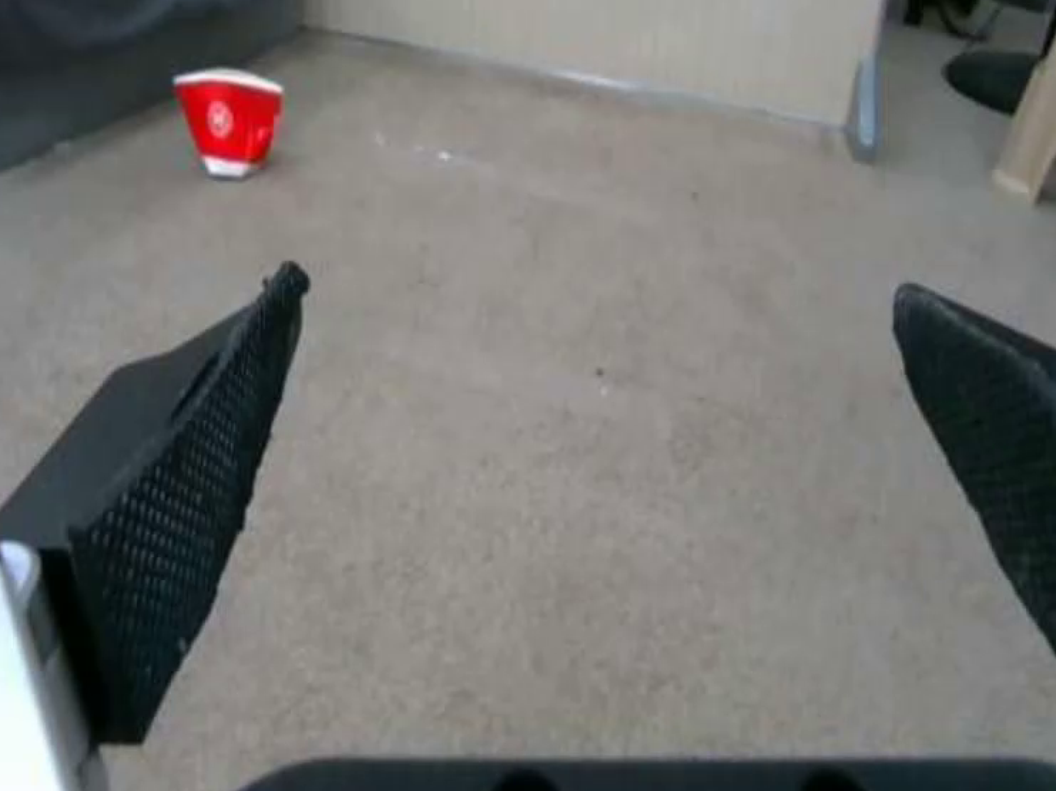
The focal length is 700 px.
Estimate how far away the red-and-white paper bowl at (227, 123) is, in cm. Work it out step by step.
True size: about 12.2 cm
Endpoints: (188, 123), (277, 123)
Size in pixels = 277 - 188 = 89 px
Depth = focal length * true size / size in pixels = 700 * 12.2 / 89 = 96.0 cm
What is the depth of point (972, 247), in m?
0.99
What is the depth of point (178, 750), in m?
0.40
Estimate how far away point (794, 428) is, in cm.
66.0
